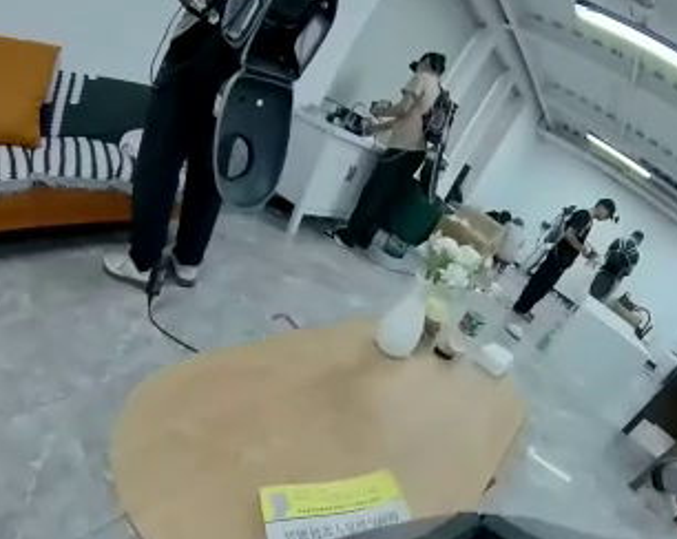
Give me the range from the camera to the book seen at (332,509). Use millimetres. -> 360 millimetres
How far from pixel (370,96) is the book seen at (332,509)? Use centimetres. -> 332.3 centimetres
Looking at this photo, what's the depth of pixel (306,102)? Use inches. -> 102.3 inches
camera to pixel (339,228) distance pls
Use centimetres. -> 293.1 centimetres
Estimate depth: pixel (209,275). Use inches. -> 66.6 inches
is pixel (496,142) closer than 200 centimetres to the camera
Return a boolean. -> false
